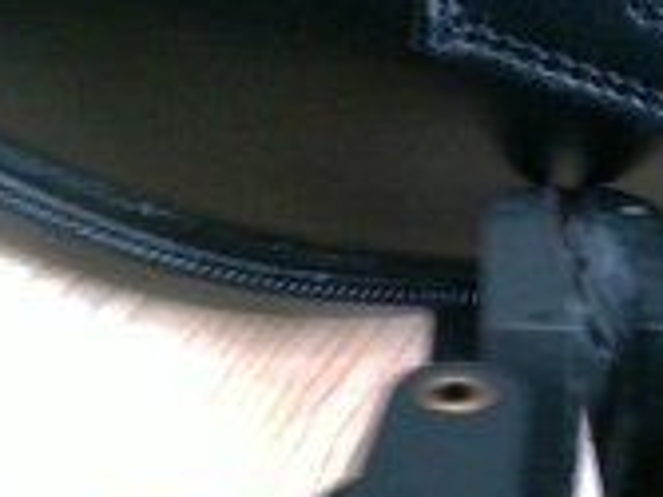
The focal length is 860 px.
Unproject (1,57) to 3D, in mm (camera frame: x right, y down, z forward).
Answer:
(-36, -21, 104)

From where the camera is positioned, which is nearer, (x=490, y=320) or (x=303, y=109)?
(x=490, y=320)

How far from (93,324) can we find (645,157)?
0.075 meters

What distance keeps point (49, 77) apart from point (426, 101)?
0.044 m

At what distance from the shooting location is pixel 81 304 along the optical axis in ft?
0.400

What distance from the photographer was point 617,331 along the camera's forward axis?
0.076 meters

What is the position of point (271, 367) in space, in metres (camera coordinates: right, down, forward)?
(-0.008, 0.017, 0.126)

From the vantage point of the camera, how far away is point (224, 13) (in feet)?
0.307

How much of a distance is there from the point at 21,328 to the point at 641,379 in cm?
8.1

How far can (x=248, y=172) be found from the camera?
11.1cm

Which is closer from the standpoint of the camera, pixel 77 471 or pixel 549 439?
pixel 549 439

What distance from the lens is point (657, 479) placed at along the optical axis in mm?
79

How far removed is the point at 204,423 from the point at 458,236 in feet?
0.149

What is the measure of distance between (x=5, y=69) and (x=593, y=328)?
7.2 cm

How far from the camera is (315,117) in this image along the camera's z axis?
0.102 meters

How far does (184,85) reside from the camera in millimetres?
102

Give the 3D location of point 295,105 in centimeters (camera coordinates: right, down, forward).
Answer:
(-0.4, -1.6, 10.1)

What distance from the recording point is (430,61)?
89 mm

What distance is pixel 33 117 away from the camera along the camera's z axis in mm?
104

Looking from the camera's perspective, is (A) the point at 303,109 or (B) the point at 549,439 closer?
(B) the point at 549,439
